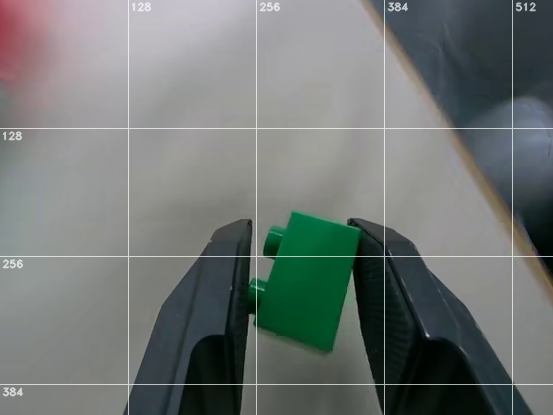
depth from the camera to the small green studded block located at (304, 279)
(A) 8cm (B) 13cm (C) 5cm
(A) 8cm
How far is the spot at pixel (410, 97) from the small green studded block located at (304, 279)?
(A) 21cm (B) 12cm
(B) 12cm
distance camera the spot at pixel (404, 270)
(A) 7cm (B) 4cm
(A) 7cm
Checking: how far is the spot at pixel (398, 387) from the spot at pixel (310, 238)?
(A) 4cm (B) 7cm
(A) 4cm
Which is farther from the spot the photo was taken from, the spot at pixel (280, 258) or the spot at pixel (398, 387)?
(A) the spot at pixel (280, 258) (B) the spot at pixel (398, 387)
(A) the spot at pixel (280, 258)
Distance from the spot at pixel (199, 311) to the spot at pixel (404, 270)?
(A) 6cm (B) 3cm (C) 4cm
(C) 4cm
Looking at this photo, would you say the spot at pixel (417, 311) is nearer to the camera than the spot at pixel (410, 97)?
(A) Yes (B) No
(A) Yes
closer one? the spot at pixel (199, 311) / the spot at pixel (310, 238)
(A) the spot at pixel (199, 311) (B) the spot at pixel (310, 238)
(A) the spot at pixel (199, 311)
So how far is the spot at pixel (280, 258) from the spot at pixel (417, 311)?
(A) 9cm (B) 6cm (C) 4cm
(C) 4cm
